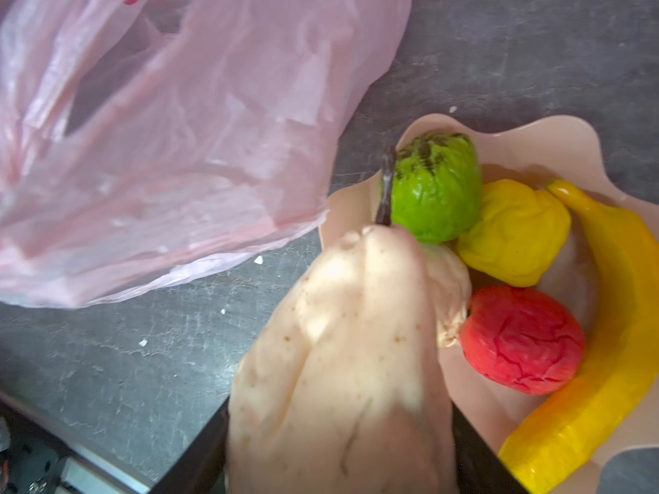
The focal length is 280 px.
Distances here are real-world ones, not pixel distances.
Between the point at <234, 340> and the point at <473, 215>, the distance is 24.8 cm.
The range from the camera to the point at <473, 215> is 17.6 cm.
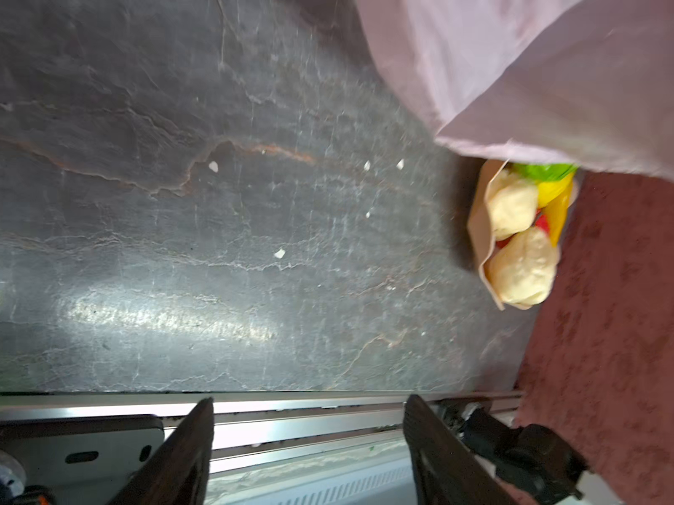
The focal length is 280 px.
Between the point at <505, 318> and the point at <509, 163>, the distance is 32.6 cm.
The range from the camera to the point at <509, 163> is 36.6 cm.
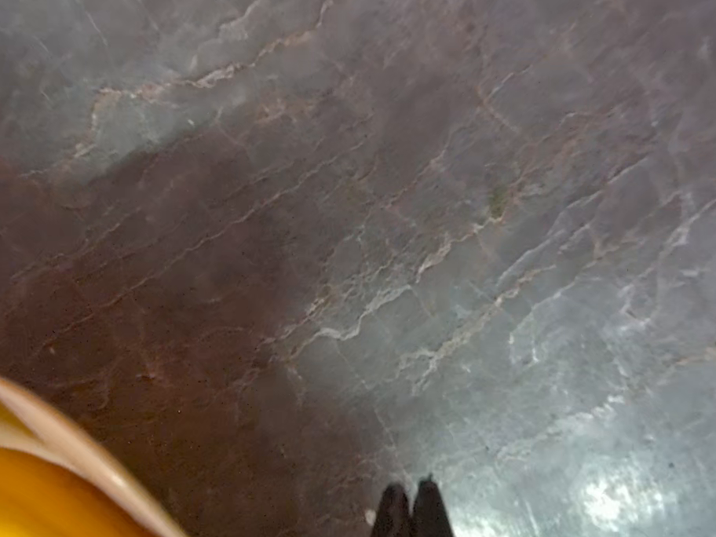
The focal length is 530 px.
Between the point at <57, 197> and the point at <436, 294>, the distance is 12.4 cm.
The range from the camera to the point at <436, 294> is 15.9 cm.
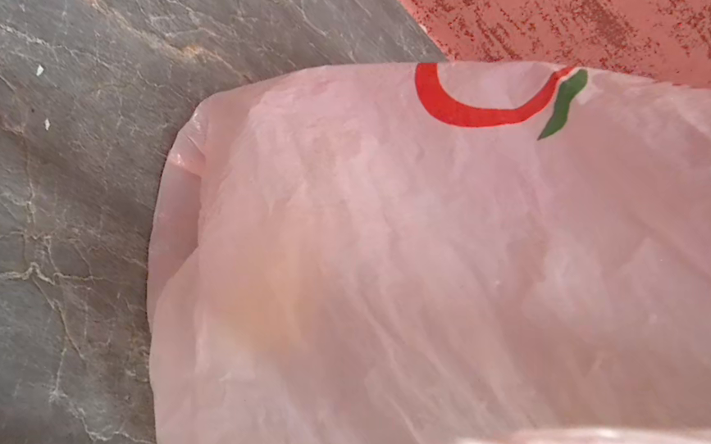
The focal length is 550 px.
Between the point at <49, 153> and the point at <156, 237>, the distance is 7.1 cm.
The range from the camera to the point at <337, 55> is 49.1 cm.
